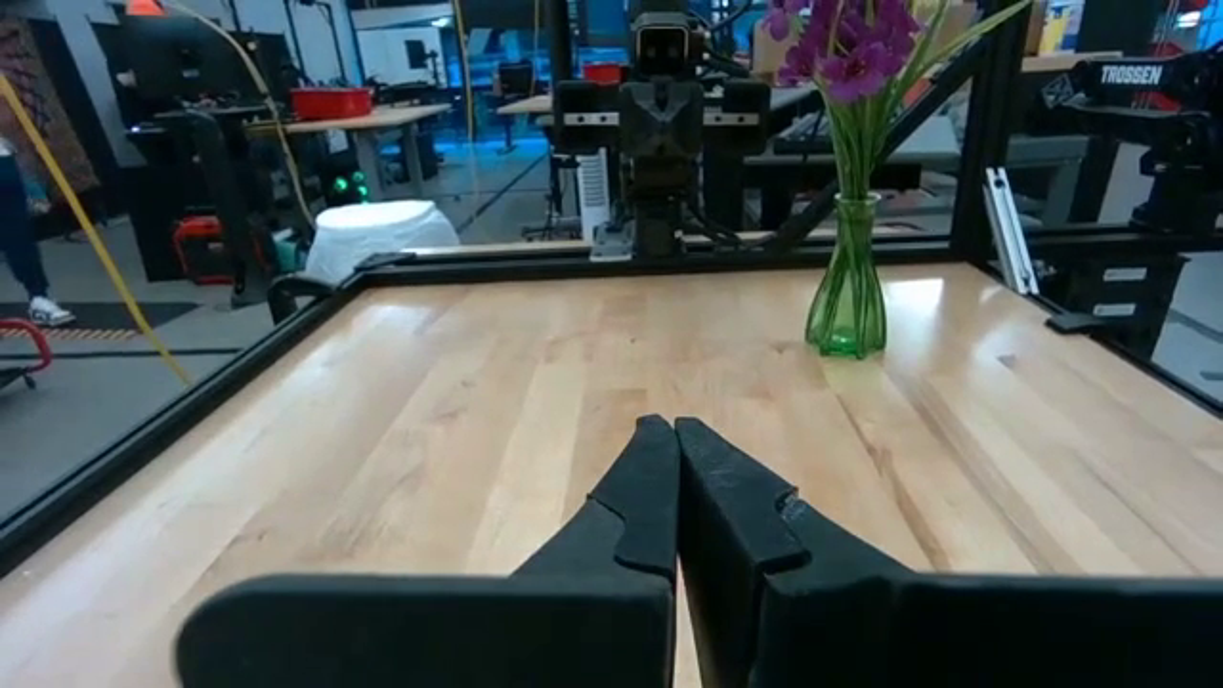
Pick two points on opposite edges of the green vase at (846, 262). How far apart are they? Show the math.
True size ~ 12.9 cm
Edge pixels: (846, 199), (846, 356)
Size in pixels = 356 - 199 = 157 px
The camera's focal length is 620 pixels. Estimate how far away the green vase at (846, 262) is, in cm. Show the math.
Depth = focal length * true size / size in pixels = 620 * 12.9 / 157 = 50.9 cm
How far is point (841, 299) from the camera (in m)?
0.509
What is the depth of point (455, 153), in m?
5.148
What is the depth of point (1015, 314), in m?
0.571
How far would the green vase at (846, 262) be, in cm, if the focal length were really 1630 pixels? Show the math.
Depth = focal length * true size / size in pixels = 1630 * 12.9 / 157 = 133.9 cm
